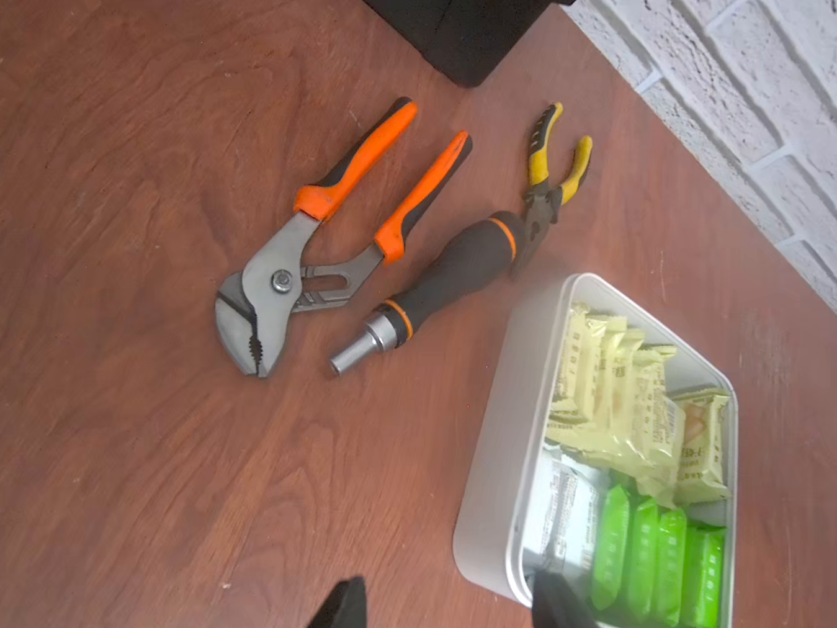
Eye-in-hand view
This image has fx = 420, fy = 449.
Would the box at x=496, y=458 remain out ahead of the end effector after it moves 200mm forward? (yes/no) No.
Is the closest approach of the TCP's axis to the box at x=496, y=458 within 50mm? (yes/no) No.
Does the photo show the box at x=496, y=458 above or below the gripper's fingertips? Above.
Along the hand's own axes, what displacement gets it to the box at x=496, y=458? 24mm to the right, 73mm down and 125mm forward.
